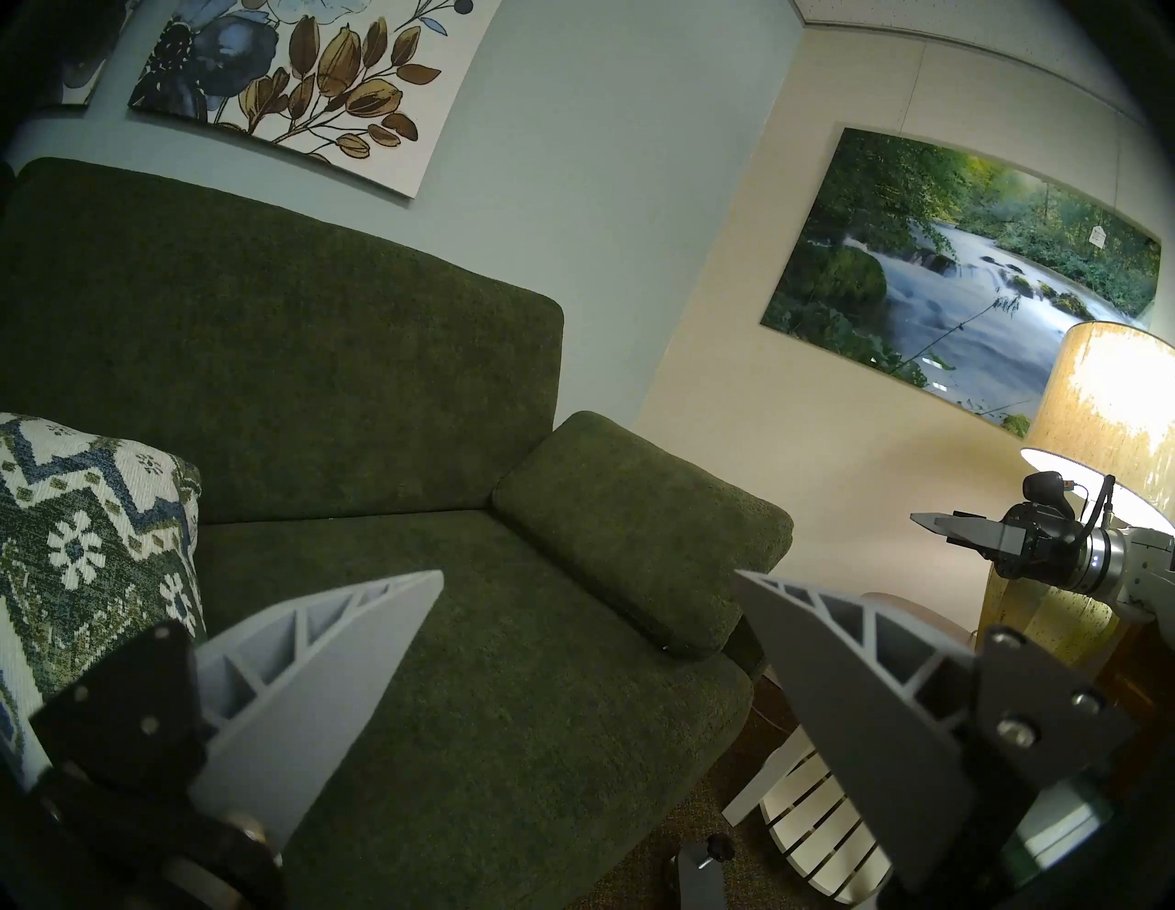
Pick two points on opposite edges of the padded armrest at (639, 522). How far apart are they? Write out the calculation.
Actual size ~ 27.5 cm
Endpoints: (593, 592), (681, 459)
Apparent size = sqrt((681 - 593)**2 + (592 - 459)**2) = 159 px
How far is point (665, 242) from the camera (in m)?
1.637
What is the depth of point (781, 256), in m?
1.556
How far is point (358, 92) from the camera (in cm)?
74.0
